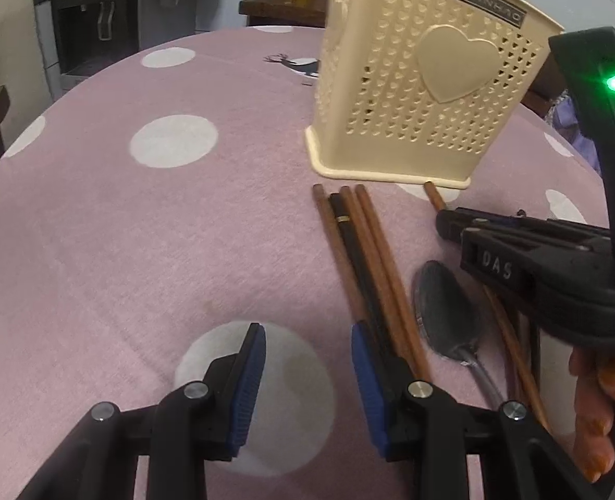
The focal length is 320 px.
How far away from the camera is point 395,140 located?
0.195 metres

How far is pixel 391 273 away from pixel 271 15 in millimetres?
737

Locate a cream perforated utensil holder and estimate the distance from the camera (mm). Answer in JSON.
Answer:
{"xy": [418, 86], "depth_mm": 160}

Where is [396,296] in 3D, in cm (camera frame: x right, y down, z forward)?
(4.6, 2.4, 16.1)

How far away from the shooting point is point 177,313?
0.142 m

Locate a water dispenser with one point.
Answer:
(95, 13)

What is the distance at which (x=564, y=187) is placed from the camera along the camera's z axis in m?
0.286

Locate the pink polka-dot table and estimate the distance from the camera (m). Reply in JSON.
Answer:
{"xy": [100, 222], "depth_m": 0.164}

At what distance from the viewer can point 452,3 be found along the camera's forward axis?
114mm

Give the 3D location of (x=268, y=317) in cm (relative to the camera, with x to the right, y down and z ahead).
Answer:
(-1.9, 3.2, 14.9)

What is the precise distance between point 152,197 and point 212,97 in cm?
13.6

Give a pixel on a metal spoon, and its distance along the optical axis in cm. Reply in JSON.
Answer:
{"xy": [446, 311], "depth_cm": 15.4}

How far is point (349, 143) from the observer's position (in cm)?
19.5

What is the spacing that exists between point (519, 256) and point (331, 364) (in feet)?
0.302

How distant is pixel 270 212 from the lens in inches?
7.37

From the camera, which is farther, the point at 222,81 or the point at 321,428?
the point at 222,81

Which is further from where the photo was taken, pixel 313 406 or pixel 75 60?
pixel 75 60

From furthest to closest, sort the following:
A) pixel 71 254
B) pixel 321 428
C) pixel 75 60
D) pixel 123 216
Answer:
pixel 75 60
pixel 123 216
pixel 71 254
pixel 321 428

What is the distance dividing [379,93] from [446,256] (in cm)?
10.7

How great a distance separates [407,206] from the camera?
210 millimetres

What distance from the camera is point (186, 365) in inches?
5.03
